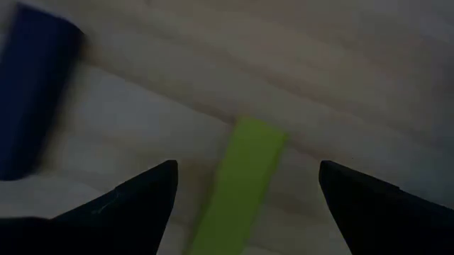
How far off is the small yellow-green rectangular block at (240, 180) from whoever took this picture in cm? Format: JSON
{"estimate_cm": 11.5}

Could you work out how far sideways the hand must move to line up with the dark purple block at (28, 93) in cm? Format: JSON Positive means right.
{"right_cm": -9.8}

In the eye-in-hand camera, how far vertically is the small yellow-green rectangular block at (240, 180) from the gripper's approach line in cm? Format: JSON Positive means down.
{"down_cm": 0.9}

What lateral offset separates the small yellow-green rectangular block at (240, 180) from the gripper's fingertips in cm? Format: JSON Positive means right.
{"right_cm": -0.4}

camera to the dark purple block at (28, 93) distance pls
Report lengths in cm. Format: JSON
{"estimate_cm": 10.0}

